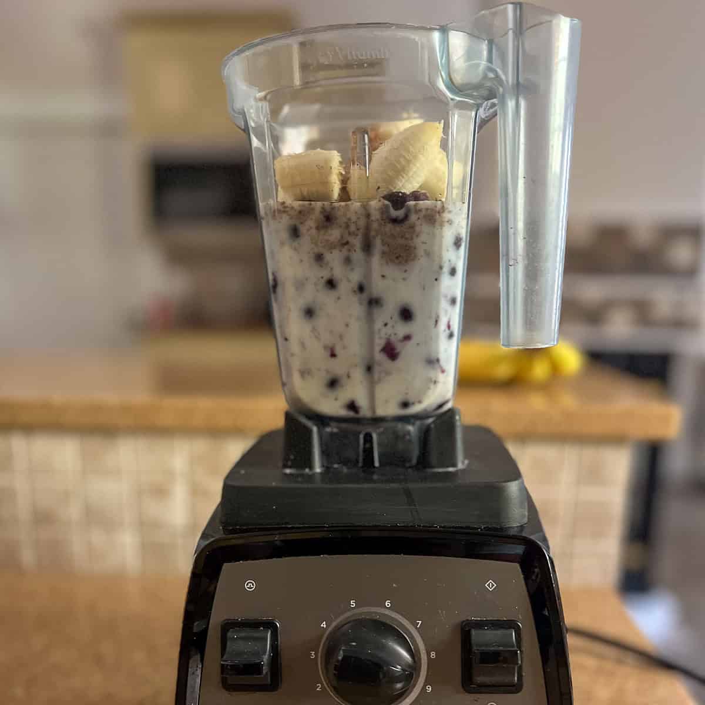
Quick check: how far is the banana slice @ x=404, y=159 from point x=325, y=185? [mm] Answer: About 46 millimeters, straight-line.
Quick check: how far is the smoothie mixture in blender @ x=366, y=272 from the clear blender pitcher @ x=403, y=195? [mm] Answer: About 48 millimeters, straight-line.
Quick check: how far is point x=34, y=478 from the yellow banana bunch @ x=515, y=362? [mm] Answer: About 516 millimeters, straight-line.
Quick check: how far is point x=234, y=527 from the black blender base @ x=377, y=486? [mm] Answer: About 80 millimeters, straight-line.
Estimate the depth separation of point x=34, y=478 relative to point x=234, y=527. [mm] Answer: by 391 millimeters
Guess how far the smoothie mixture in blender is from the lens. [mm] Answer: It's 496 millimeters away.
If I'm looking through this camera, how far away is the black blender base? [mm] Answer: Somewhere near 470 millimeters.
